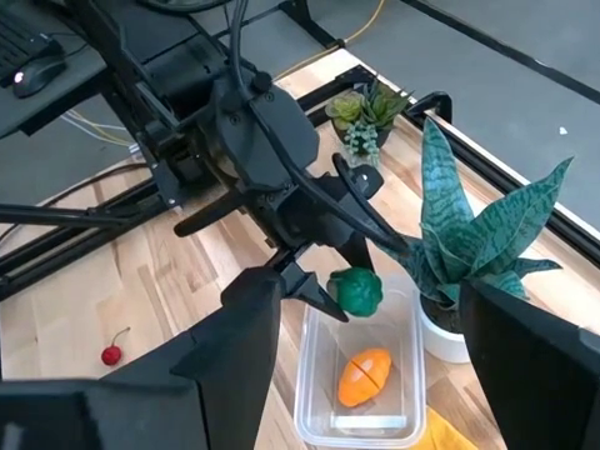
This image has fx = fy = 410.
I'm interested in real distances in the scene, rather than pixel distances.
pixel <474, 263> ↔ pixel <91, 243> distance: 59.1 centimeters
lens-to-pixel <375, 206> distance: 60.5 centimeters
depth to pixel <91, 243>: 68.2 centimeters
pixel <29, 316> depth: 63.7 centimeters
pixel <205, 383> z distance from camera: 6.2 centimeters
pixel <474, 263> observed depth: 34.8 centimeters
sensor-to-pixel <140, 161> distance: 78.8 centimeters
